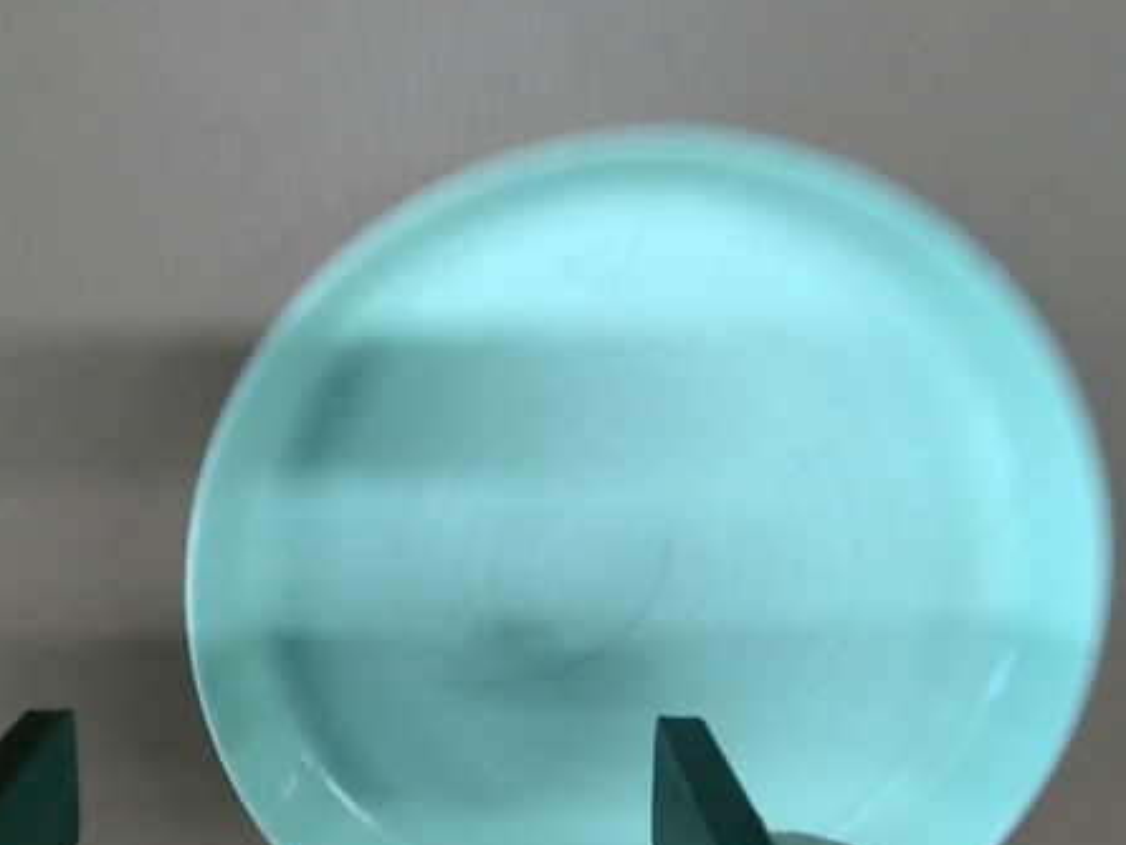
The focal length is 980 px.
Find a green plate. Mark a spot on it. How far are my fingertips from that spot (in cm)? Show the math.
Where the fingertips would meet: at (369, 738), depth: about 16.4 cm
Green plate: at (661, 421), depth: about 20.7 cm
Forward = object depth - fingertip depth = 20.7 - 16.4 = 4.3 cm
Right of the fingertips: about 5.9 cm
Down from the fingertips: about -5.1 cm
Straight-line distance = sqrt(forward^2 + right^2 + down^2) = sqrt(4.3^2 + 5.9^2 + (-5.1)^2) = 8.9 cm
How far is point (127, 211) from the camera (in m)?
0.199
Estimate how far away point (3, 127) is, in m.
0.196
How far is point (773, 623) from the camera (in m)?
0.214
